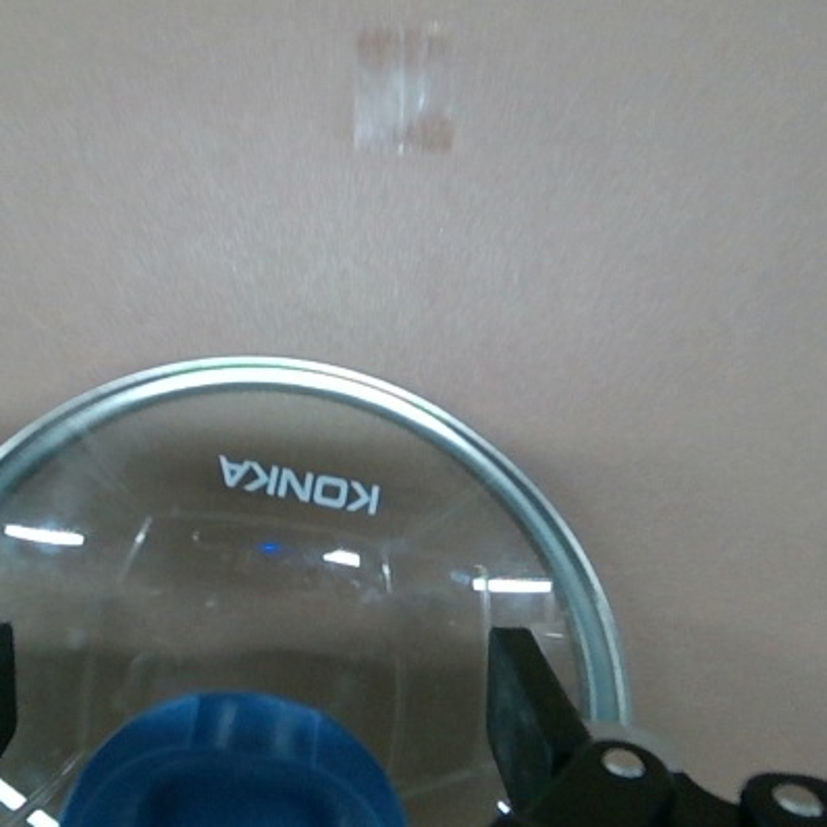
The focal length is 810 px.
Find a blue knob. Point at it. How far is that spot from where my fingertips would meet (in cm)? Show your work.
Where the fingertips would meet: at (255, 641), depth ≈ 16.4 cm
Blue knob: at (237, 778), depth ≈ 13.2 cm
Forward = object depth - fingertip depth = 13.2 - 16.4 = -3.2 cm
Right of the fingertips ≈ -0.1 cm
Down from the fingertips ≈ 1.1 cm
Straight-line distance = sqrt(forward^2 + right^2 + down^2) = sqrt((-3.2)^2 + (-0.1)^2 + 1.1^2) = 3.4 cm
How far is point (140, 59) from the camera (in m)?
0.19
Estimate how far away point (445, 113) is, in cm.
19.0
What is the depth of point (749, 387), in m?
0.19
